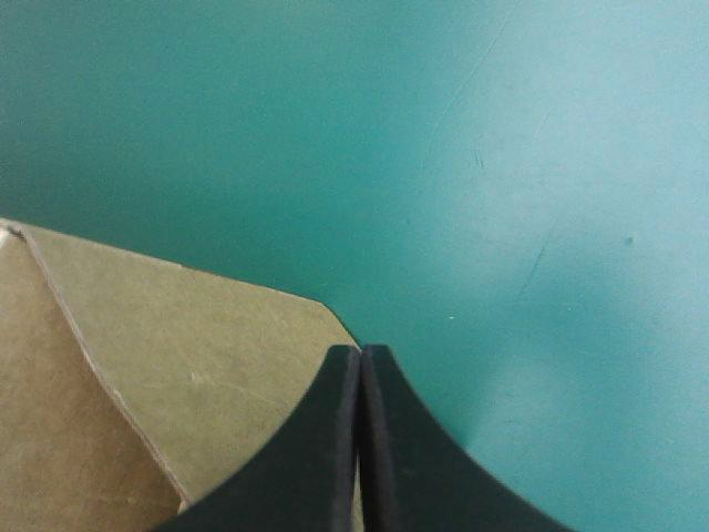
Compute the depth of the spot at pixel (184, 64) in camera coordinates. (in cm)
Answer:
33.4 cm
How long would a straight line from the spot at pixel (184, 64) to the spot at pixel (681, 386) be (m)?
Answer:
0.310 m
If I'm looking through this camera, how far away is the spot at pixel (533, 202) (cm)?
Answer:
25.6 cm
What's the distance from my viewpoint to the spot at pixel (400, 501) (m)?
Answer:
0.065 m
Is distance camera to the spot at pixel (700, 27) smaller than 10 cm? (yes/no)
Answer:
no
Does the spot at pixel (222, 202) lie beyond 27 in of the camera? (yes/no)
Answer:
no
